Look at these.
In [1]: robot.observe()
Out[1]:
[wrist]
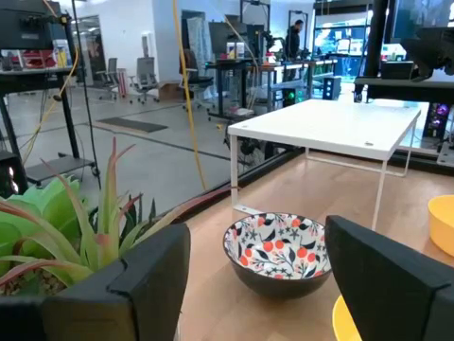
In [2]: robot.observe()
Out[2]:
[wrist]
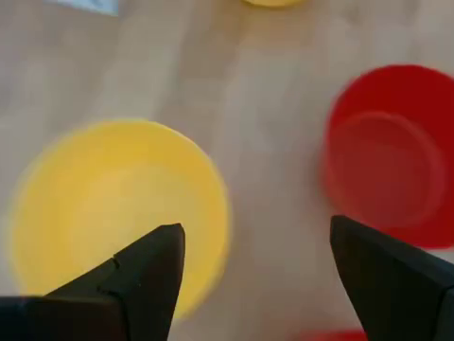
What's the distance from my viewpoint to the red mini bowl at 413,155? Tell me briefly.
0.23 m, roughly.
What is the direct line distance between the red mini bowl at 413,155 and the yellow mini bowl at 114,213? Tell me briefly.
My estimate is 0.22 m.
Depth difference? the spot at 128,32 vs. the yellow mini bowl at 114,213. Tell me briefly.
Estimated 0.04 m.
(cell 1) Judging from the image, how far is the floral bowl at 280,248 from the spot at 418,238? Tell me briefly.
Approximately 0.20 m.
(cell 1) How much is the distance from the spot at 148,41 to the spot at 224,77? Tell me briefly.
Around 1.29 m.
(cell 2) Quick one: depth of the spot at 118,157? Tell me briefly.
I'd estimate 0.20 m.
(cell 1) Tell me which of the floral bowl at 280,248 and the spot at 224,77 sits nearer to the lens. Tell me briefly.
The floral bowl at 280,248 is nearer the lens.
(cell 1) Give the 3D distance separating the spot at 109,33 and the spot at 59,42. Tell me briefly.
It's about 2.46 m.
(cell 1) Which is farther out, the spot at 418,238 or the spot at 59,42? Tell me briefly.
The spot at 59,42 is the more distant one.
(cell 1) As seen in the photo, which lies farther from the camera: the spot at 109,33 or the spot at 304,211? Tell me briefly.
The spot at 109,33, I'd say.
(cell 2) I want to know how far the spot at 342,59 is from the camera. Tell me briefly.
The depth is 0.25 m.
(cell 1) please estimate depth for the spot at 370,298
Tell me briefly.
Close to 0.08 m.
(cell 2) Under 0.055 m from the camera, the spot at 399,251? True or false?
false
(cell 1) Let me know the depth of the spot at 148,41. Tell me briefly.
I'd estimate 4.67 m.
